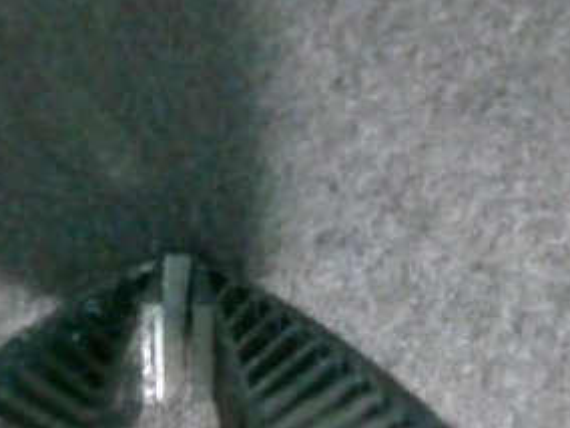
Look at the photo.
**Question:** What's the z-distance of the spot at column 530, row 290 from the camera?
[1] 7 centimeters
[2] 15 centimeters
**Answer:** 2

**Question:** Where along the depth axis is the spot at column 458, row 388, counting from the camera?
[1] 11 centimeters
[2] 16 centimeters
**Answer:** 2

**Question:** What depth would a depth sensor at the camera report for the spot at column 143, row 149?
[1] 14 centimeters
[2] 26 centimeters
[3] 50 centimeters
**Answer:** 1

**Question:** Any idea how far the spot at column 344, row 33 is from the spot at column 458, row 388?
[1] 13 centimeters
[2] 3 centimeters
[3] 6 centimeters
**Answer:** 3

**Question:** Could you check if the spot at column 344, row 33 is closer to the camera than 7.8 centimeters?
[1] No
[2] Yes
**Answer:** 1

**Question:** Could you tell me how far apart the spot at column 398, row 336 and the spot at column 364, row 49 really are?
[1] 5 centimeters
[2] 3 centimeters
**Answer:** 1

